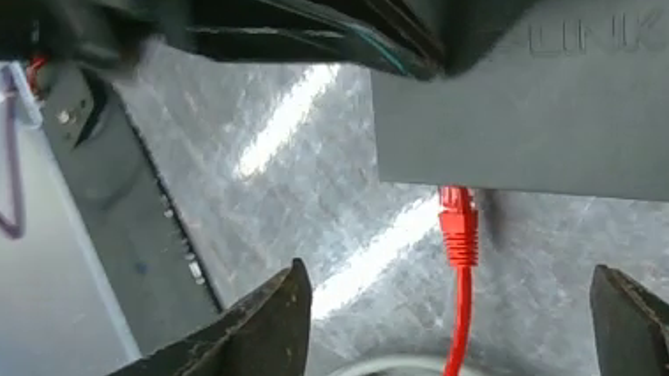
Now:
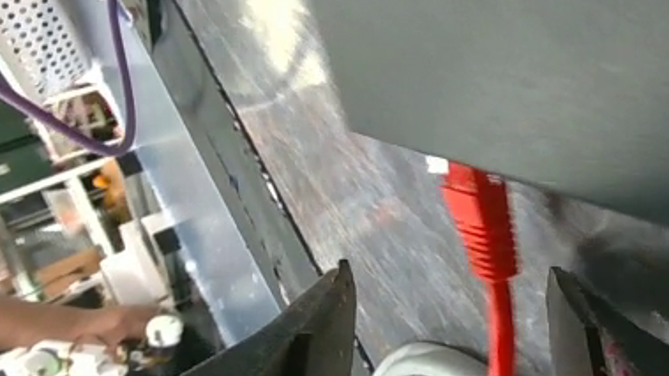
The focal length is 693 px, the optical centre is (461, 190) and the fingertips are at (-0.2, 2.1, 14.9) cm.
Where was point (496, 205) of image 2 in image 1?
[472, 222]
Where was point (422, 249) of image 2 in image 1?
[375, 284]
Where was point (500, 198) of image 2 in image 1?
[473, 218]
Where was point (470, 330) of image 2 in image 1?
[407, 339]
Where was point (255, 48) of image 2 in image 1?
[231, 147]
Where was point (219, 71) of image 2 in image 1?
[165, 168]
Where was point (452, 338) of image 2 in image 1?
[386, 350]
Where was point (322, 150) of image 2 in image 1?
[284, 222]
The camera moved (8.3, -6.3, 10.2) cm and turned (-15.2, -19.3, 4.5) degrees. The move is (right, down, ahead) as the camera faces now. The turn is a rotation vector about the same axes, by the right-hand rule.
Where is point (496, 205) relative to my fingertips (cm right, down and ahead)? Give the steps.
Same point in image 1: (472, 222)
Lens distortion: small
With the camera's turn undone = (472, 222) rotated by (15.2, 19.3, -4.5) degrees = (716, 19)
Disparity in x = 716 - 496 = 220 px
Pixels from centre = 716 - 461 = 255 px
Depth = (focal length · move right - pixels from centre · move ahead) / disparity = (693 · 8.3 - 255 · 10.2) / 220 = (5751.9 - 2601) / 220 = 3150.9 / 220 = 14.3 cm
Right of the camera = (x - centre x) · depth / focal length = (496 - 461) · 14.3 / 693 = 0.7 cm
Down from the camera = (y - centre y) · depth / focal length = (205 - 190) · 14.3 / 693 = 0.3 cm
From the fingertips = (right, down, depth) - fingertips = (0.7, 0.3, 14.3) - (-0.2, 2.1, 14.9) = (0.9, -1.8, -0.6) cm
Would closing now pinch that exact spot? maybe
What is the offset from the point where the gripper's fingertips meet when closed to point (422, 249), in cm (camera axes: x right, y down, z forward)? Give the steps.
Same point in image 1: (375, 284)
Lens distortion: small
With the camera's turn undone = (375, 284) rotated by (15.2, 19.3, -4.5) degrees = (613, 95)
Disparity in x = 613 - 422 = 191 px
Pixels from centre = 613 - 461 = 152 px
Depth = (focal length · move right - pixels from centre · move ahead) / disparity = (693 · 8.3 - 152 · 10.2) / 191 = (5751.9 - 1550.4) / 191 = 4201.5 / 191 = 22.0 cm
Right of the camera = (x - centre x) · depth / focal length = (422 - 461) · 22.0 / 693 = -1.2 cm
Down from the camera = (y - centre y) · depth / focal length = (249 - 190) · 22.0 / 693 = 1.9 cm
From the fingertips = (right, down, depth) - fingertips = (-1.2, 1.9, 22.0) - (-0.2, 2.1, 14.9) = (-1.0, -0.2, 7.1) cm
Would closing now pinch that exact spot? no
